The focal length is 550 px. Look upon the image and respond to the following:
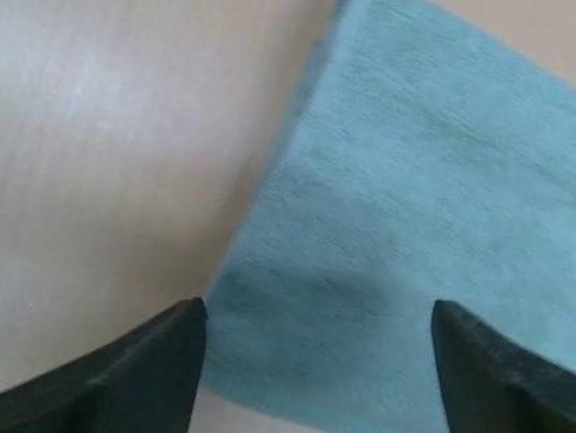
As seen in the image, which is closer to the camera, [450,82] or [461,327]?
[461,327]

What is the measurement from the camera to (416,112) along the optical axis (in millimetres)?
171

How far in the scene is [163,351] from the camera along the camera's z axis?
13.9cm

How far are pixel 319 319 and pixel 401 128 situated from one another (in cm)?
6.5

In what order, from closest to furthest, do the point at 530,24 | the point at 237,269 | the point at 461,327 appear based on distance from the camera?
the point at 461,327, the point at 237,269, the point at 530,24

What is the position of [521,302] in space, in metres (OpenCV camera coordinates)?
(0.083, 0.030, 0.187)

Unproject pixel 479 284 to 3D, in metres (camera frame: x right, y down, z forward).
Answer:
(0.066, 0.023, 0.183)

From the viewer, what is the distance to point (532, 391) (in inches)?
3.55

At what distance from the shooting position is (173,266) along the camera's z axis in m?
0.171

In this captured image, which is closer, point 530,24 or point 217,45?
point 217,45

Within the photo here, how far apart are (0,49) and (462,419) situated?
0.513 ft

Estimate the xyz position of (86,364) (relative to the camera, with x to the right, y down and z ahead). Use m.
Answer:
(-0.038, 0.028, 0.105)

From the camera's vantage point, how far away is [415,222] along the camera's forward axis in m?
0.175

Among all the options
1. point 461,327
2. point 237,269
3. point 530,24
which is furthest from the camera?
point 530,24

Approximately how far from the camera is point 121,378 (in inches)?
4.26

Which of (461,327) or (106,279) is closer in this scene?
(461,327)

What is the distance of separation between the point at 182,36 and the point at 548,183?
5.04 inches

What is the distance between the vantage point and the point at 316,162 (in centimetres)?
16.8

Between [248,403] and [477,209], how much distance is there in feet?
0.325

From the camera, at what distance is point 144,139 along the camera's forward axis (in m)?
0.166

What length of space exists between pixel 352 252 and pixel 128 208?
2.70 inches

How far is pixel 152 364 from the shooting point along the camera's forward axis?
5.05 inches
